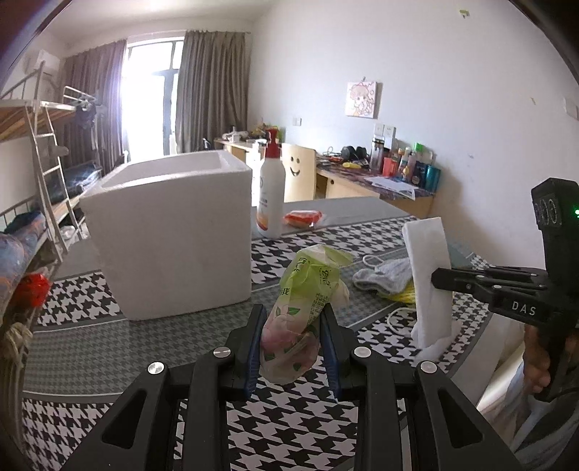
Can you see whether the green floral packet at (304, 300) or pixel (417, 172) is farther from the camera? Return JSON.
=> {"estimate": "pixel (417, 172)"}
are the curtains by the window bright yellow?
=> no, they're grey
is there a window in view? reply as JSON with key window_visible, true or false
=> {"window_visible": true}
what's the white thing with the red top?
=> a bottle
